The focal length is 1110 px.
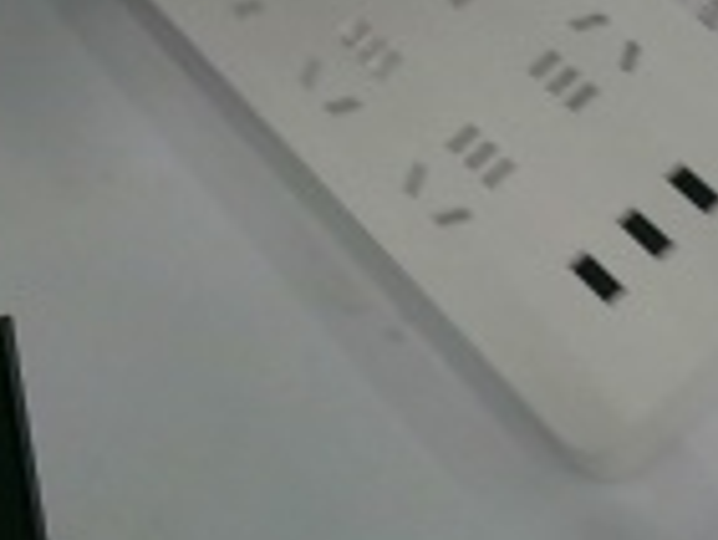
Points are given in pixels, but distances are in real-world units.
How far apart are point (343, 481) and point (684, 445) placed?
0.263 feet

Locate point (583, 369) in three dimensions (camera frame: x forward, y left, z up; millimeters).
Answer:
(224, -46, -21)

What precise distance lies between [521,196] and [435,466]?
6.6cm

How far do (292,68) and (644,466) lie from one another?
12.7 cm

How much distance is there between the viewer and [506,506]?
248 millimetres

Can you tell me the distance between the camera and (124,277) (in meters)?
0.305

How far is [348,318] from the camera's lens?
0.914 ft

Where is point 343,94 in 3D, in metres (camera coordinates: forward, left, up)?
(0.269, 0.003, 0.041)

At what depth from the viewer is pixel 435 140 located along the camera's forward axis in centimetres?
25.6

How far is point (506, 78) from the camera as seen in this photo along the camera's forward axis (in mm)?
256

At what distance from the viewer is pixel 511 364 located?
230 millimetres

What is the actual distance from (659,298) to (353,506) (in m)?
0.088

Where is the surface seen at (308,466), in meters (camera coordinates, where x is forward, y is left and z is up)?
(0.267, 0.012, -0.048)

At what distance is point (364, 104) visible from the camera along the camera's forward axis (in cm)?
26.6

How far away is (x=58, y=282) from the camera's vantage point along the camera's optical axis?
0.311 metres

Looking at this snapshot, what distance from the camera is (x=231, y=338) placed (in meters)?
0.287

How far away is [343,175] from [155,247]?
70mm

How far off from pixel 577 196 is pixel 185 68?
0.135 meters

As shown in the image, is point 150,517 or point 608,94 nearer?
point 608,94
